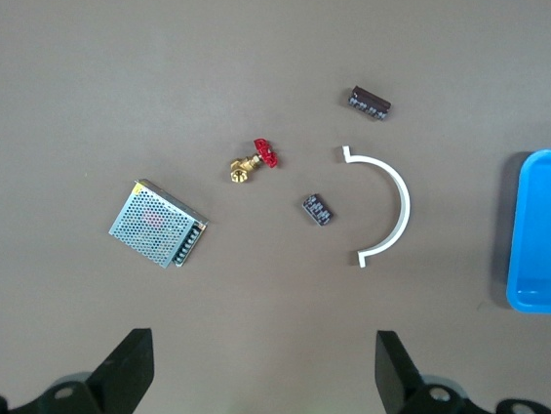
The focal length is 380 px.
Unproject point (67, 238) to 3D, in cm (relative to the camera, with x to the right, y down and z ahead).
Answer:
(-36.0, 5.5, 66.3)

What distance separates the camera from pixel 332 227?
2.068ft

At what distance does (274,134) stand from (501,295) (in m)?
0.47

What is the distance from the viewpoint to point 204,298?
0.67m

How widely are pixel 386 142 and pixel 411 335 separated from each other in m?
0.34

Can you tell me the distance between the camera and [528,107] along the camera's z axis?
0.58m

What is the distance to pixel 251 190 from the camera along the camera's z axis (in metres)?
0.63

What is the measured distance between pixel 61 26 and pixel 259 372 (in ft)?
2.19

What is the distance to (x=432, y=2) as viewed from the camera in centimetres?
56.6

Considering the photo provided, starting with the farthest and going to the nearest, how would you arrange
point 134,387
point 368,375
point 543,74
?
point 368,375 → point 543,74 → point 134,387

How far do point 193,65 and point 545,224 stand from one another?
0.63 meters

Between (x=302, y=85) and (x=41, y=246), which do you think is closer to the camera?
(x=302, y=85)

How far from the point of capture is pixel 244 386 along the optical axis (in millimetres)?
687

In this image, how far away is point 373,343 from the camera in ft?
2.16

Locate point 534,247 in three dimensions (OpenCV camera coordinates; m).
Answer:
(0.431, 0.067, 0.609)

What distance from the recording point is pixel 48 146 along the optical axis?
2.099ft

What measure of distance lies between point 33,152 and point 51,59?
15.6 centimetres

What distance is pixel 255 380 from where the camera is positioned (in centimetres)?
68.4

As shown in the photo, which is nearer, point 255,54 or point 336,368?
point 255,54

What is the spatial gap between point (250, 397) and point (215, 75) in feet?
1.86

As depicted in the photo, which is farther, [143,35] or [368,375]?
[368,375]

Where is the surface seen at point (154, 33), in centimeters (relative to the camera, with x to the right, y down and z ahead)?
(-19.1, -27.3, 60.0)

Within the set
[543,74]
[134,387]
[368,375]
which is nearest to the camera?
[134,387]
